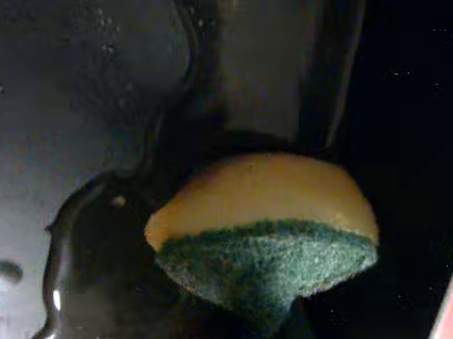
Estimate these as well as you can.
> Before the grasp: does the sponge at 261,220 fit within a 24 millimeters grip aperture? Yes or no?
No.
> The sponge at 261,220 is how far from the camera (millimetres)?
70 millimeters.
